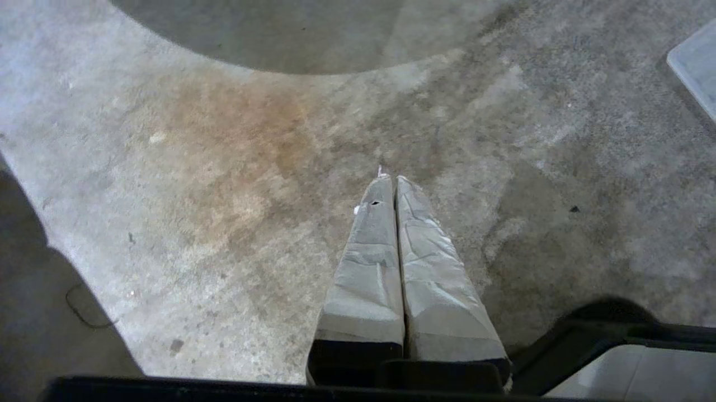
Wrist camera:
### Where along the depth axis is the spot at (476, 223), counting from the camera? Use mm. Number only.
576

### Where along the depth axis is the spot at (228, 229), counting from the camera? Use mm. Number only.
590

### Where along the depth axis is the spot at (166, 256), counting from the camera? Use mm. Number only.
593

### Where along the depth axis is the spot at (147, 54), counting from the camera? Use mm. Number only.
603

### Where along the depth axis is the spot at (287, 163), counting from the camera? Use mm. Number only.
588

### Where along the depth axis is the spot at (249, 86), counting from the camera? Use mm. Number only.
594

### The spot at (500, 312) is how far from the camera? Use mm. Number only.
573

